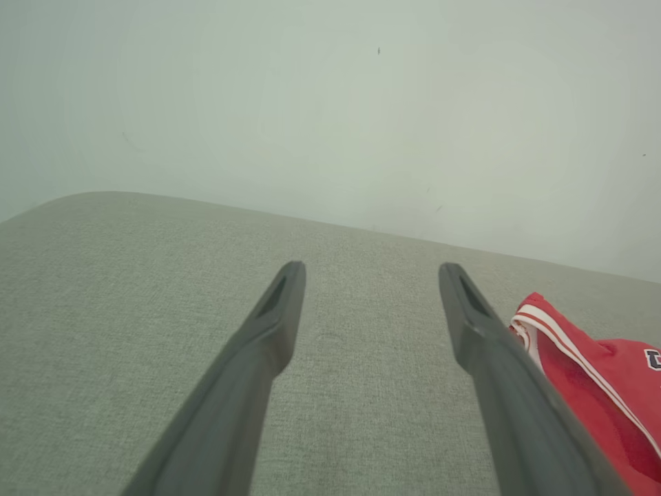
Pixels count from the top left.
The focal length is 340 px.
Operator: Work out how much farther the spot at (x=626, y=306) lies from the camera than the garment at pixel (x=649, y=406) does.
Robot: 18 cm.
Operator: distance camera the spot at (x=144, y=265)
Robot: 32 cm.
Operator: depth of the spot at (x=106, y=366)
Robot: 22 cm.
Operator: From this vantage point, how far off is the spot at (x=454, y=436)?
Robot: 21 cm.
